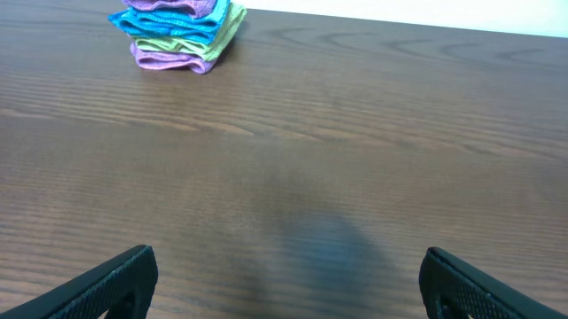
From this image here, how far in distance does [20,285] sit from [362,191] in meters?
0.27

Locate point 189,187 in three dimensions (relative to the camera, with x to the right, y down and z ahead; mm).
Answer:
(-88, 25, 263)

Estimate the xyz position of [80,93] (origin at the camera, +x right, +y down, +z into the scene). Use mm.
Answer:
(-247, -80, 341)

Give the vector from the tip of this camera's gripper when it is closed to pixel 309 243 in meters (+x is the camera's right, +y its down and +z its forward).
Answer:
(0.020, 0.034, 0.139)

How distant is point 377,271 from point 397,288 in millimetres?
18

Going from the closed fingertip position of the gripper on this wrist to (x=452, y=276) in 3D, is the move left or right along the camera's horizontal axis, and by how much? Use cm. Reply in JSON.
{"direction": "right", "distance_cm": 4.6}

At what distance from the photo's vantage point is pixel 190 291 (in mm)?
203

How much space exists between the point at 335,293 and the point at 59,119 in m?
0.33

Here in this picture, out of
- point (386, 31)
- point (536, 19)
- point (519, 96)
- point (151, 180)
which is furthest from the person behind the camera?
point (536, 19)

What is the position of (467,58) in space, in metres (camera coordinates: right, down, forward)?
(0.301, -0.171, 0.476)

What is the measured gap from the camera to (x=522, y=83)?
1.421 feet

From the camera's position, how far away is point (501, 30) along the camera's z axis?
57.1cm

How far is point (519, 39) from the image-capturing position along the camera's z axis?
1.776ft

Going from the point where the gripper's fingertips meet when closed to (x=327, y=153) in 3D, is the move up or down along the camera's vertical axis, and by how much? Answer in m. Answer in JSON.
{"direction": "up", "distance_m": 0.041}

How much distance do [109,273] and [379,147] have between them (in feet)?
0.94

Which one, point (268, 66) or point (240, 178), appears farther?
point (268, 66)

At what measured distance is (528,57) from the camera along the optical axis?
49.5 centimetres

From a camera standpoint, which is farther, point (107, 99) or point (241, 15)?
point (241, 15)

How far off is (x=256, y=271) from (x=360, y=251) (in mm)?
85

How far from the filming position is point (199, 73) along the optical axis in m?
0.38

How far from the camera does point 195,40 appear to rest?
1.159 ft

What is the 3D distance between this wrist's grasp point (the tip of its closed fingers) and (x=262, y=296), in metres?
0.13

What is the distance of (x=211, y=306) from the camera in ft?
0.65

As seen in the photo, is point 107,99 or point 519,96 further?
point 519,96

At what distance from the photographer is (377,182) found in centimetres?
28.3

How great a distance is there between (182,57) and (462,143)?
36.0 centimetres

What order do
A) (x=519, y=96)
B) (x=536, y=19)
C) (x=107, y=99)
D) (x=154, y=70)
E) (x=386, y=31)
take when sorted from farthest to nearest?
(x=536, y=19)
(x=386, y=31)
(x=519, y=96)
(x=154, y=70)
(x=107, y=99)
